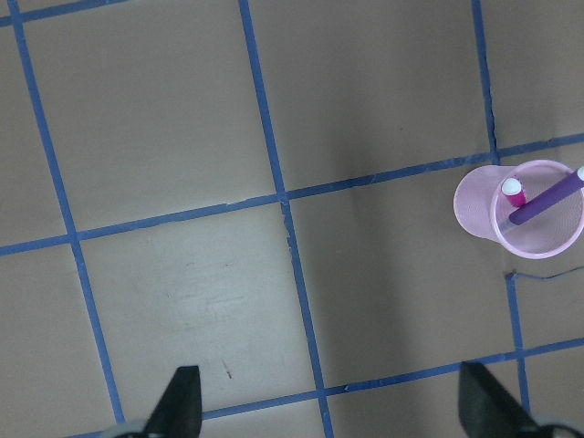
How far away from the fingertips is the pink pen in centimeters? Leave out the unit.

28.1

